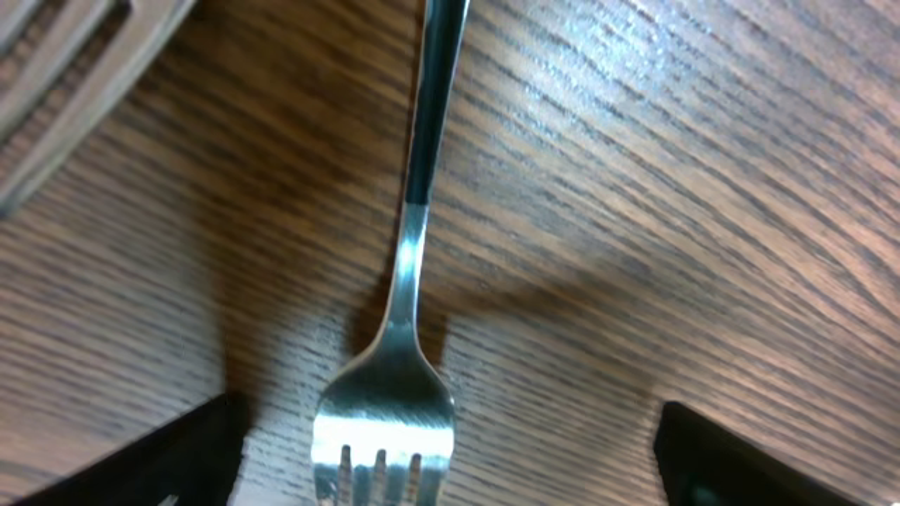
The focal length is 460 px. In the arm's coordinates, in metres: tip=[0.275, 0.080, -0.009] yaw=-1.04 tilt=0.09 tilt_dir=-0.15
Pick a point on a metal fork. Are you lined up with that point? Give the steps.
Metal fork: at (386, 405)
Where the gripper would land: (446, 416)
Offset right in the image ≈ -0.012 m
Offset up in the image ≈ 0.014 m
Image right, in the arm's axes = (cos(yaw), sin(yaw)) = (cos(-1.04), sin(-1.04)) = (0.506, -0.862)
Image up, in the arm's axes = (-sin(yaw), cos(yaw)) = (0.862, 0.506)
Move = offset right × image right + offset up × image up = -0.012 × (0.506, -0.862) + 0.014 × (0.862, 0.506) = (0.006, 0.017) m
New position = tip + move = (0.275, 0.080) + (0.006, 0.017) = (0.281, 0.097) m
Length of the move = √(0.006² + 0.017²) = 0.018 m
Lined up (within 0.02 m)? 0.018 < 0.02, so yes
